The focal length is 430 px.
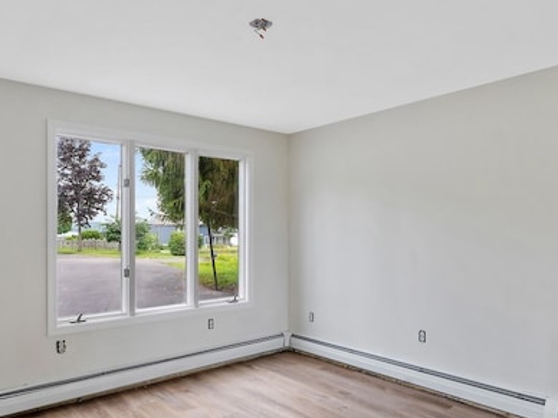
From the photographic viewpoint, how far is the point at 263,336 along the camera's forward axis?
194 inches

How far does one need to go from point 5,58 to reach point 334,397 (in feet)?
11.8

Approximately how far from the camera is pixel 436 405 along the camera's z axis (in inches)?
136

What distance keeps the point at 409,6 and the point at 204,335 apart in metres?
3.48

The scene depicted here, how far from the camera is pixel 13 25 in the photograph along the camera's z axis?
245 centimetres

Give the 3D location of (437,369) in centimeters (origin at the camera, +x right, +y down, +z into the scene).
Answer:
(141, 143, 375)

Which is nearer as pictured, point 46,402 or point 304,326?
point 46,402

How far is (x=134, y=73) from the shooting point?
3221 mm

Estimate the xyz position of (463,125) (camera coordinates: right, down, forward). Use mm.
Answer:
(1566, -700, 3724)

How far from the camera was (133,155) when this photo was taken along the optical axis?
4037 millimetres

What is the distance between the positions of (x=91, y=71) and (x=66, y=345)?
2.20m

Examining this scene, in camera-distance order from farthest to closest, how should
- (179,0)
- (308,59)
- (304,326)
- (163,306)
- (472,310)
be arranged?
(304,326), (163,306), (472,310), (308,59), (179,0)

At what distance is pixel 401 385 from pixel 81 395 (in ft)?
9.29

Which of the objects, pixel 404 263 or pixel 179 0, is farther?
pixel 404 263

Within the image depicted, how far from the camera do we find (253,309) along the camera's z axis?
15.9ft

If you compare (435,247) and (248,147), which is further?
(248,147)

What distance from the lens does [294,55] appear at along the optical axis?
292cm

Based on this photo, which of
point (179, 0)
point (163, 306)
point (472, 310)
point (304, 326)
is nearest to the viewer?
point (179, 0)

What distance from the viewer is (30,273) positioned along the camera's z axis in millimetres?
3334

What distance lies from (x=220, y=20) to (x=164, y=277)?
2.65 meters

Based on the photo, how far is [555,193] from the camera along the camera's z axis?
3.16m

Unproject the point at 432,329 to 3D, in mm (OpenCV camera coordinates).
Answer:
(1372, 1091, 3822)

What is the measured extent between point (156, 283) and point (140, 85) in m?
1.87
